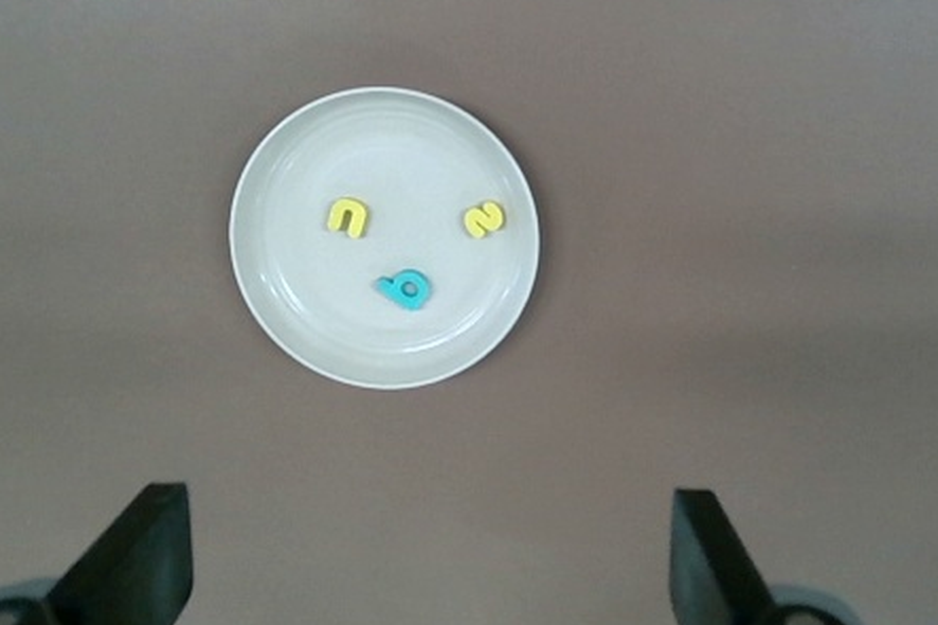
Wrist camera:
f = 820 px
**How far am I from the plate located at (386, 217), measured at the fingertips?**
Looks like 15.3 inches.

